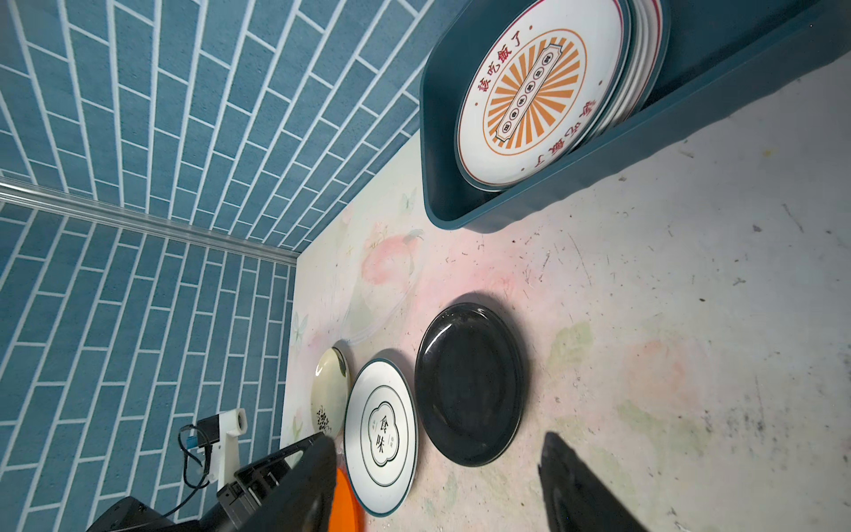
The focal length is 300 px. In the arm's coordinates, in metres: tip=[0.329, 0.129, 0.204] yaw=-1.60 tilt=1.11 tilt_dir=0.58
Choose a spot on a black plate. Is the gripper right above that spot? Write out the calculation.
Black plate: at (468, 372)
Going straight down, the gripper lands at: (632, 420)
Gap right in the image ≈ -0.148 m
Gap up in the image ≈ 0.039 m
Image right, in the arm's axes = (cos(yaw), sin(yaw)) = (cos(-1.60), sin(-1.60)) = (-0.029, -1.000)
Image up, in the arm's axes = (-sin(yaw), cos(yaw)) = (1.000, -0.029)
Move = gap right × image right + gap up × image up = -0.148 × (-0.029, -1.000) + 0.039 × (1.000, -0.029) = (0.043, 0.147) m
Goal = tip + move = (0.329, 0.129) + (0.043, 0.147) = (0.372, 0.276) m
Length of the move = √(0.043² + 0.147²) = 0.153 m
Lined up (within 0.02 m)? 0.153 ≥ 0.02, so no
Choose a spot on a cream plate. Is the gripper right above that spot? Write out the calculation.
Cream plate: at (548, 74)
Going straight down, the gripper lands at: (632, 420)
Gap right in the image ≈ 0.005 m (measured parallel to the ground, though from here the point appears left of the landing spot)
Gap up in the image ≈ 0.278 m
Image right, in the arm's axes = (cos(yaw), sin(yaw)) = (cos(-1.60), sin(-1.60)) = (-0.029, -1.000)
Image up, in the arm's axes = (-sin(yaw), cos(yaw)) = (1.000, -0.029)
Move = gap right × image right + gap up × image up = 0.005 × (-0.029, -1.000) + 0.278 × (1.000, -0.029) = (0.278, -0.013) m
Goal = tip + move = (0.329, 0.129) + (0.278, -0.013) = (0.607, 0.116) m
Length of the move = √(0.278² + (-0.013)²) = 0.278 m
Lined up (within 0.02 m)? 0.278 ≥ 0.02, so no
